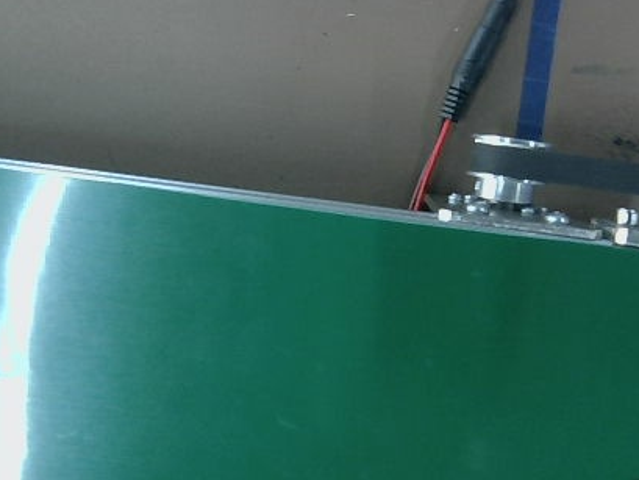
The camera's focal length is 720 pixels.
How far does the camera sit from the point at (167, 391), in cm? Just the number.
22.4
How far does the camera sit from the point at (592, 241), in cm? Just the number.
21.1
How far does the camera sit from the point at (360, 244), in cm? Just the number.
21.4
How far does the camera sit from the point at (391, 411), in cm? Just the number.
22.2
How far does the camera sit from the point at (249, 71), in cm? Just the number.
27.8
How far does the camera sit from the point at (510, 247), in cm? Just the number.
21.2
